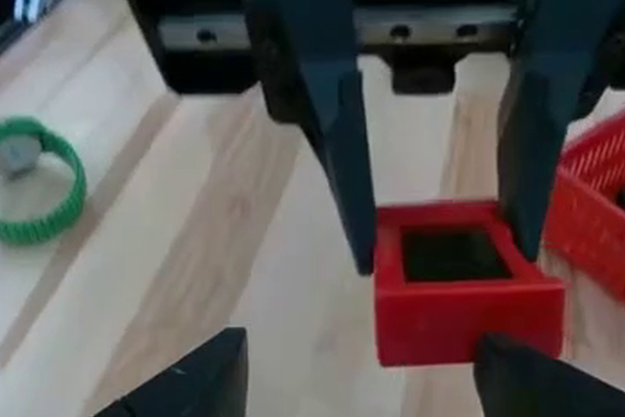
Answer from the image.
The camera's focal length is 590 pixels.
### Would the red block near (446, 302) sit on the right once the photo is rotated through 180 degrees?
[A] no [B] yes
[A]

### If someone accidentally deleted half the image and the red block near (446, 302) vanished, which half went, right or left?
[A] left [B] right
[B]

